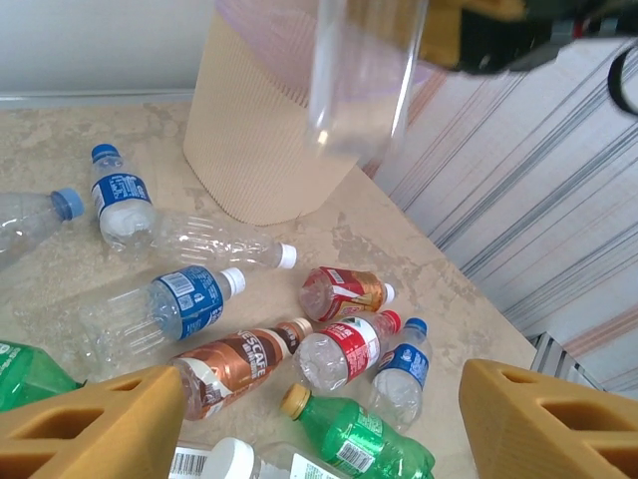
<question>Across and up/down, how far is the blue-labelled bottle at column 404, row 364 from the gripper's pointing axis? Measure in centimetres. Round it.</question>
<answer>Right 10cm and down 25cm.</answer>
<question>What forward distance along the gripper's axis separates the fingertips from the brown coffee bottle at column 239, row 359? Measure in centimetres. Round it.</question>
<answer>19cm.</answer>
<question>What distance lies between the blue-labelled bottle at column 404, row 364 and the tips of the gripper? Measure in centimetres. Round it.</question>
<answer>38cm.</answer>
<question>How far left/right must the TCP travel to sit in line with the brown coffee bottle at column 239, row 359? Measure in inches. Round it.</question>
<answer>Left 3in.</answer>
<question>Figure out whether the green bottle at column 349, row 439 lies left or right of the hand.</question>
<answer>Right.</answer>
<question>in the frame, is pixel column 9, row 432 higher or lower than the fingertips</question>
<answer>Lower.</answer>
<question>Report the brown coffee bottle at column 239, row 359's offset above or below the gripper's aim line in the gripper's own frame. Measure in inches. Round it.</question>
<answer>Down 7in.</answer>
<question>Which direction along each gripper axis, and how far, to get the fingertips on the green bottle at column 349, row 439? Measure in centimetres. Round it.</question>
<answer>Right 3cm, down 25cm and forward 16cm.</answer>
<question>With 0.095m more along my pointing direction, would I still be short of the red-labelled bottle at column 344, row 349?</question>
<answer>Yes.</answer>
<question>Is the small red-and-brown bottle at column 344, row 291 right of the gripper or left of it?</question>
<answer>Right.</answer>
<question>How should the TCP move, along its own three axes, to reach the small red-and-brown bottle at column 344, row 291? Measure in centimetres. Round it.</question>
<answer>Right 3cm, down 19cm and forward 32cm.</answer>
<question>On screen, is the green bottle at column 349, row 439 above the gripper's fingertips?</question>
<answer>No.</answer>
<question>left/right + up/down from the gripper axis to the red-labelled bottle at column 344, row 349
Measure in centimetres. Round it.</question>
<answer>Right 3cm and down 20cm.</answer>
